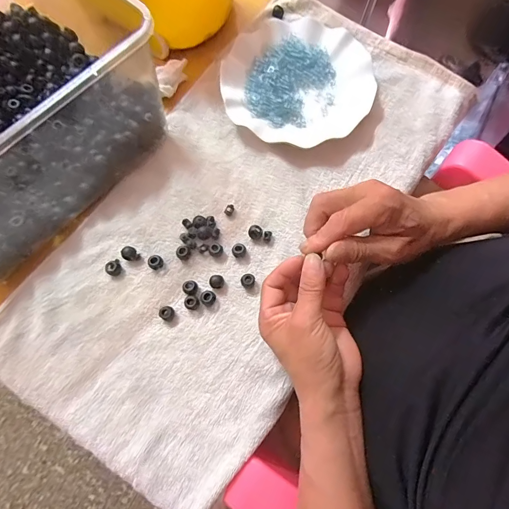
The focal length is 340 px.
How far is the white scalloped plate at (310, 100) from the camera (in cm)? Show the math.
Edge pixels: (219, 83), (377, 83)
True span ≈ 19.7 cm
Span in the image = 377 - 219 = 158 px
Depth = focal length · true span / span in the image = 340 · 19.7 / 158 = 42.4 cm
